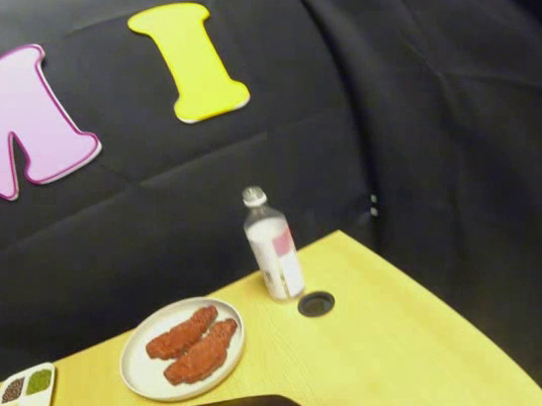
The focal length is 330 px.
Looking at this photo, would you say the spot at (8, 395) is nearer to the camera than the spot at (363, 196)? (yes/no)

Yes.

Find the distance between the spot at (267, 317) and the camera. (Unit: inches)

17.8 inches.

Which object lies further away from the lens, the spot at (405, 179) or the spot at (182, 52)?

The spot at (405, 179).

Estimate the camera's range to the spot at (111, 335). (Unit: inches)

23.6 inches.

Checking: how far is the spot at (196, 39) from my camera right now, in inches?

22.8 inches.

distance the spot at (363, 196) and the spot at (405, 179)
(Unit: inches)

5.5 inches.

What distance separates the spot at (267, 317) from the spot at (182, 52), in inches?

22.3 inches.

